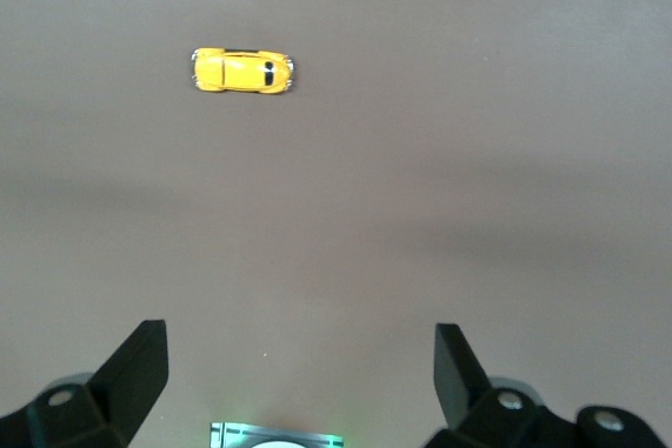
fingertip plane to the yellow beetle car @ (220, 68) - 35 cm
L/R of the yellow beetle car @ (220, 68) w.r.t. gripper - Left
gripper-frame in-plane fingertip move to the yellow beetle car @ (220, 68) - 11 cm left and 13 cm up
